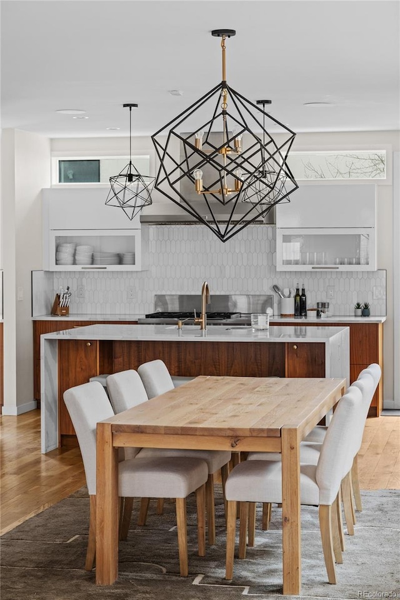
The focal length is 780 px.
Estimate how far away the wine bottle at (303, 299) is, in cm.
800.0
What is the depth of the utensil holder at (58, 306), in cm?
835.9
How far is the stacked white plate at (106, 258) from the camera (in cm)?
827.3
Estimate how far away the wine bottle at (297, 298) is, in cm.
800.8
